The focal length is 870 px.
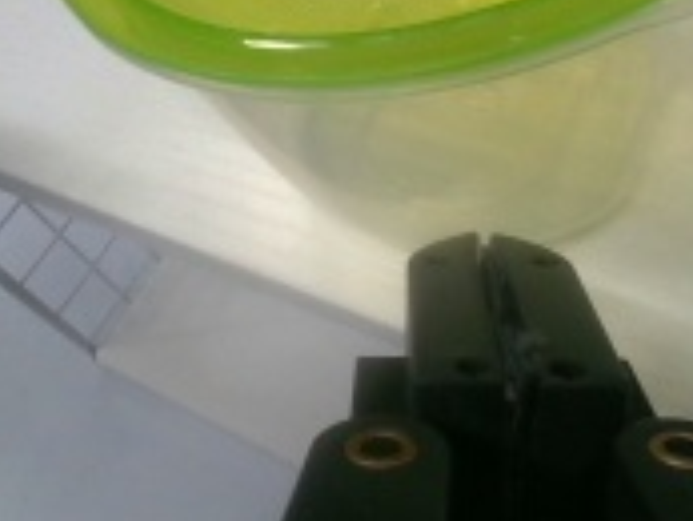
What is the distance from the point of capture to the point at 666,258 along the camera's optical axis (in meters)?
0.139

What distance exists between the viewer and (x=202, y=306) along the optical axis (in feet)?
1.315

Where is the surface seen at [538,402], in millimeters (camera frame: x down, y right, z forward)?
(13, 17, 77)

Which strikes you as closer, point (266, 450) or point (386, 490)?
point (386, 490)

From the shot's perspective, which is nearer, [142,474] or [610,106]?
[610,106]

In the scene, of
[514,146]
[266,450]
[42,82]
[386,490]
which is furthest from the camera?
[266,450]

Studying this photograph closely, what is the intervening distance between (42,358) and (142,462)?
0.283 feet

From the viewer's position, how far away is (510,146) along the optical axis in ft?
0.497

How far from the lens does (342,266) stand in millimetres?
157

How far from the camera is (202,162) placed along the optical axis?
0.181 metres

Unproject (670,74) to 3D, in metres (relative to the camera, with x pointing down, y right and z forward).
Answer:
(-0.035, 0.061, 0.160)

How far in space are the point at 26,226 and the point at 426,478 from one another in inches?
17.86

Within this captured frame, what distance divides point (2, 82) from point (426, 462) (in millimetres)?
182

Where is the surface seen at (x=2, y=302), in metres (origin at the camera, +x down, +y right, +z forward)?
(0.022, -0.177, 0.458)

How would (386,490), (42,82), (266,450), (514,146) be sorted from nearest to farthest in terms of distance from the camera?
(386,490), (514,146), (42,82), (266,450)

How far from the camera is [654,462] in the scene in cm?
7.0

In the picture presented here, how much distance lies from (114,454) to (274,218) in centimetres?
25.6

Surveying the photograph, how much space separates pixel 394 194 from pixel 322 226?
0.049 ft

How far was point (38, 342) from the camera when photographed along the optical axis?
43.6cm

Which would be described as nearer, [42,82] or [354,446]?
[354,446]

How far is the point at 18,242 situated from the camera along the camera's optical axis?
1.571ft

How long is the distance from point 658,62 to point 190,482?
0.275 m

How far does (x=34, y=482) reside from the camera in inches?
15.48
